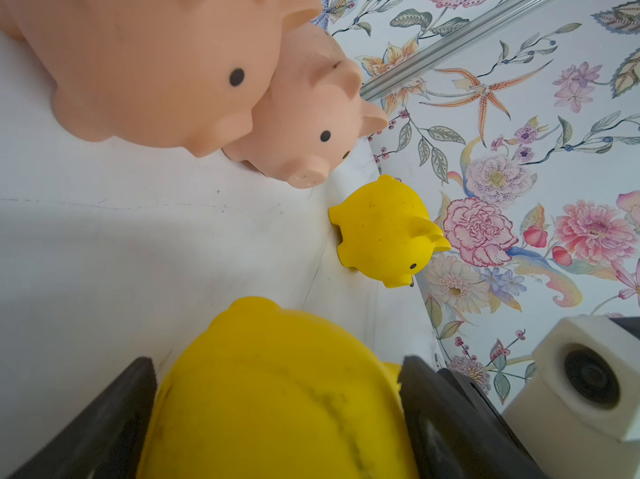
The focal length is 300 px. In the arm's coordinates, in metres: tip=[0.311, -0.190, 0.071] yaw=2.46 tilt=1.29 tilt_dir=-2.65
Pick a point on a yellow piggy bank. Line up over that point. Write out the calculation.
Yellow piggy bank: pixel (392, 238)
Spot straight below the gripper: (278, 375)
Gap right in the image ≈ 0.199 m
Gap up in the image ≈ 0.139 m
Image right, in the arm's axes = (cos(yaw), sin(yaw)) = (cos(2.46), sin(2.46)) = (-0.777, 0.630)
Image up, in the arm's axes = (-sin(yaw), cos(yaw)) = (-0.630, -0.777)
Move = gap right * image right + gap up * image up = 0.199 * (-0.777, 0.630) + 0.139 * (-0.630, -0.777) = (-0.242, 0.017) m
New position = tip + move = (0.311, -0.190) + (-0.242, 0.017) = (0.069, -0.173) m
Length of the move = sqrt((-0.242)^2 + 0.017^2) = 0.243 m
Lined up before moving (within 0.02 m)? 0.243 >= 0.02, so no
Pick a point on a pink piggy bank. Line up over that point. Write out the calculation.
Pink piggy bank: pixel (313, 115)
Spot straight below the gripper: (278, 375)
Gap right in the image ≈ 0.025 m
Gap up in the image ≈ 0.140 m
Image right, in the arm's axes = (cos(yaw), sin(yaw)) = (cos(2.46), sin(2.46)) = (-0.777, 0.630)
Image up, in the arm's axes = (-sin(yaw), cos(yaw)) = (-0.630, -0.777)
Move = gap right * image right + gap up * image up = 0.025 * (-0.777, 0.630) + 0.140 * (-0.630, -0.777) = (-0.108, -0.093) m
New position = tip + move = (0.311, -0.190) + (-0.108, -0.093) = (0.203, -0.283) m
Length of the move = sqrt((-0.108)^2 + (-0.093)^2) = 0.143 m
Lined up before moving (within 0.02 m)? 0.143 >= 0.02, so no
